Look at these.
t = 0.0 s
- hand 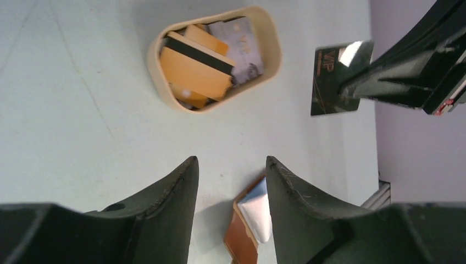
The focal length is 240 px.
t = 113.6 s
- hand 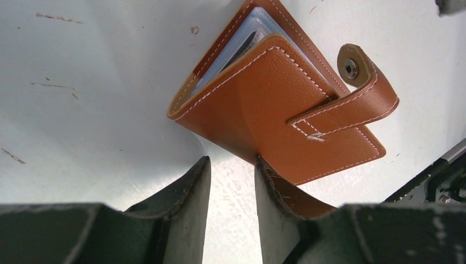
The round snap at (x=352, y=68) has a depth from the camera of 11 cm.
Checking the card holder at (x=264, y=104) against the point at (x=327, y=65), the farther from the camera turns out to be the point at (x=327, y=65).
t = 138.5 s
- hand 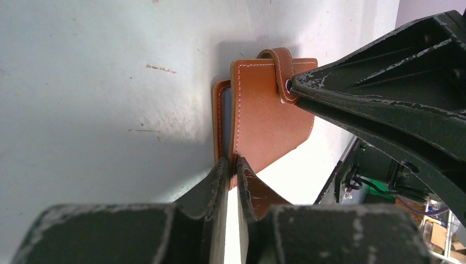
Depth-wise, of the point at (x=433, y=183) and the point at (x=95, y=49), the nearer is the point at (x=95, y=49).
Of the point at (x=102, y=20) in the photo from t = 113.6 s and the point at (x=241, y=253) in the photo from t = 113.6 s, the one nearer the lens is the point at (x=102, y=20) in the photo from t = 113.6 s.
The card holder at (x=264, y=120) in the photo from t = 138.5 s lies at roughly 15 cm from the camera.
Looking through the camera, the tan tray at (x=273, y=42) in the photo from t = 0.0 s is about 35 cm away.
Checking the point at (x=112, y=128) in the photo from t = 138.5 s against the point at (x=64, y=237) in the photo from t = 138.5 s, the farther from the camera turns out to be the point at (x=112, y=128) in the photo from t = 138.5 s.
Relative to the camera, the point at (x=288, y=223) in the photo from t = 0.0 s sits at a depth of 9 cm.
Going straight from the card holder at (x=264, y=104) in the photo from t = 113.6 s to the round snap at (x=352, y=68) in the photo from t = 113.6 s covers 5 cm.
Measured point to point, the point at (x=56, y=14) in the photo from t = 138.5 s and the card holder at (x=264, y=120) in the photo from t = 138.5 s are 11 cm apart.
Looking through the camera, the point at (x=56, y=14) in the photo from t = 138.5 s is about 7 cm away.
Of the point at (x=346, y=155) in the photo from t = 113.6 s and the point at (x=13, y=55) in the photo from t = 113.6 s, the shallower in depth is the point at (x=13, y=55) in the photo from t = 113.6 s.
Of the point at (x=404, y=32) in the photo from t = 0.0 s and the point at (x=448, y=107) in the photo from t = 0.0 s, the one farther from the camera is the point at (x=404, y=32) in the photo from t = 0.0 s.
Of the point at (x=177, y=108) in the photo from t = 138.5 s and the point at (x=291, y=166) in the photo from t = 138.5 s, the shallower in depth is the point at (x=177, y=108) in the photo from t = 138.5 s.
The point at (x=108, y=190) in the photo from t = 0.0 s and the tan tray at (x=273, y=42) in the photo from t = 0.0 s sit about 30 cm from each other.
